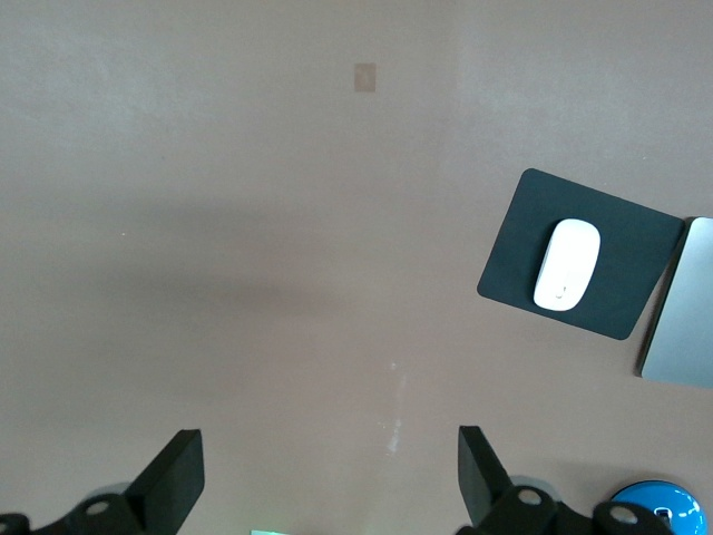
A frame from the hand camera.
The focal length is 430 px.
Which is farther away in this picture, the point at x=42, y=392 or the mouse at pixel x=566, y=263? the point at x=42, y=392
For this photo, is the point at x=72, y=407 or the point at x=640, y=194 closer to the camera? the point at x=640, y=194
What is the distance between the camera and the point at x=157, y=93? Round it. Say it as you would aloud. forty-nine centimetres
Which has the larger depth value, the point at x=100, y=439 or the point at x=670, y=39? the point at x=100, y=439
Tell me how far into the scene the point at x=557, y=116 sits, measured from the camera. Round it. Say it as you would aloud. forty-eight centimetres
Report the point-to-point distance between the mouse at pixel x=566, y=263 and the point at x=72, y=407. Round it. Say it as you would aloud. sixty-eight centimetres
How far is the point at x=557, y=116 located from the point at x=640, y=194? Round it. Say it as you would aloud. fourteen centimetres
